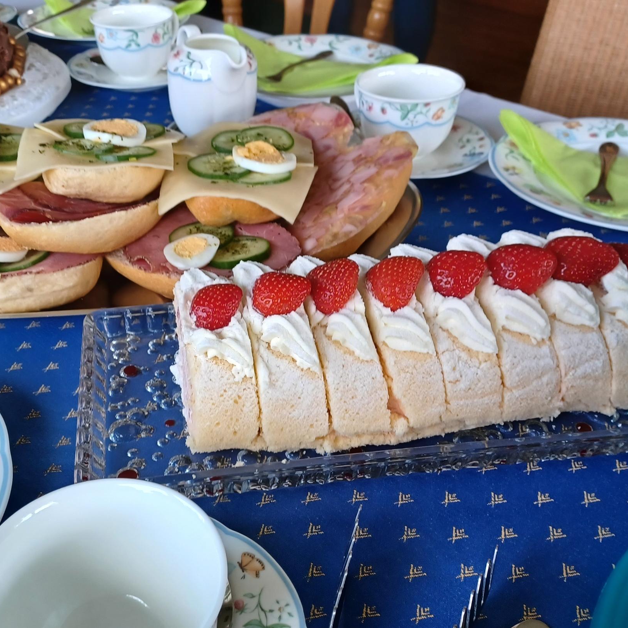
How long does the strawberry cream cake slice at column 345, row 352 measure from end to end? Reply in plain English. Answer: Best guess, 0.090 metres.
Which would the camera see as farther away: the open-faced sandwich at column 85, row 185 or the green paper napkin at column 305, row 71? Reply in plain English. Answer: Probably the green paper napkin.
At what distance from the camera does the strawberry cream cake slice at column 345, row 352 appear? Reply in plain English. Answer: Its depth is about 0.495 metres.
